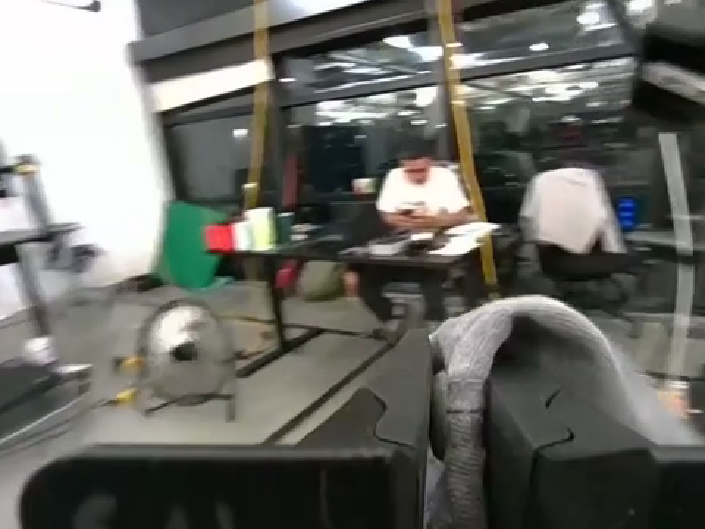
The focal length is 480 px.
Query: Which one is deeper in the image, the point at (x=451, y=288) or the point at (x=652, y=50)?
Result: The point at (x=451, y=288), it's more distant.
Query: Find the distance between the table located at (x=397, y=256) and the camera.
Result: 2.2 m or so.
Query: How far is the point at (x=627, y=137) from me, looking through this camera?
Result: The depth is 3.1 m.
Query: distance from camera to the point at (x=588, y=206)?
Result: Its depth is about 3.1 m.
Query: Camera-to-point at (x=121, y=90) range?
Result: The point at (x=121, y=90) sits about 4.3 m away.
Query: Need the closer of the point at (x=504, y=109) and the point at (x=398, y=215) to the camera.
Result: The point at (x=398, y=215) is the nearer one.
